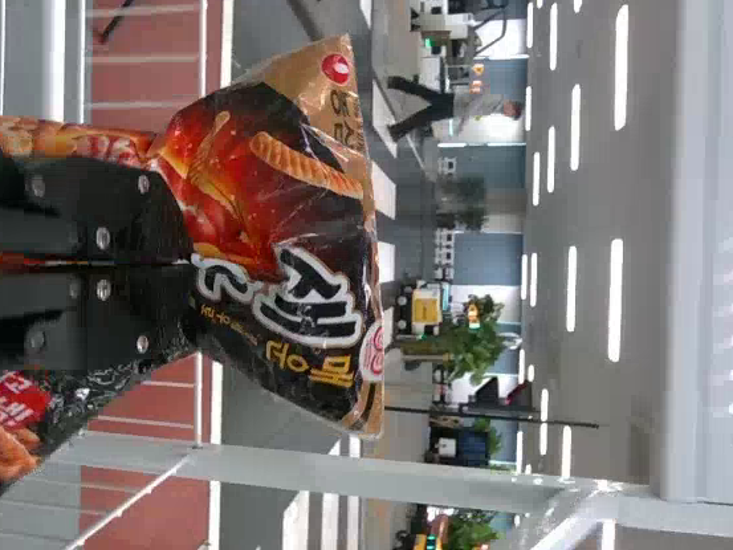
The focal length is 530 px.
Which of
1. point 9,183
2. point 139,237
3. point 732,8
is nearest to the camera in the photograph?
point 9,183

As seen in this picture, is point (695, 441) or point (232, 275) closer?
point (232, 275)

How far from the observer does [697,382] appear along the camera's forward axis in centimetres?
24.2

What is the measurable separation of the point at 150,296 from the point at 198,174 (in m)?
0.04

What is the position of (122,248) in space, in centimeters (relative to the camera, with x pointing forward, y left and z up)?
(13.4, 6.3, 0.7)

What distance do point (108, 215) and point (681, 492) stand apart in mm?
267

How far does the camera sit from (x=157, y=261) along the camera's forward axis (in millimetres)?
147

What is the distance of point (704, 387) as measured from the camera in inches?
9.51

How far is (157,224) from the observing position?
0.481ft

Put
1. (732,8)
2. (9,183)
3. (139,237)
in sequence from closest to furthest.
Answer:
1. (9,183)
2. (139,237)
3. (732,8)

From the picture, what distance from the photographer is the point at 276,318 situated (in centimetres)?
15.7

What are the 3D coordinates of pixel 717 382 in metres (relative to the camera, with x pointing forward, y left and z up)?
(0.241, -0.163, -0.050)

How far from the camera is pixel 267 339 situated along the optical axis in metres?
0.16

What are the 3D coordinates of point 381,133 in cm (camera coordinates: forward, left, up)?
(592.7, -16.6, 162.6)

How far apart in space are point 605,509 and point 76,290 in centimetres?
24.7

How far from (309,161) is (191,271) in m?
0.05

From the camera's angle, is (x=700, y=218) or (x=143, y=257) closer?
(x=143, y=257)

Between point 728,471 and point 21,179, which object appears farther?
point 728,471

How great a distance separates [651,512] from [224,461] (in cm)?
21.5

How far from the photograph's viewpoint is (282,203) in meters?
0.15

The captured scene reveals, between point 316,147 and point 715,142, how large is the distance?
19.3 cm

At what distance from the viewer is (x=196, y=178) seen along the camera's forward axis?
0.16 m

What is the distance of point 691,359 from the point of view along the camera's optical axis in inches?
9.53
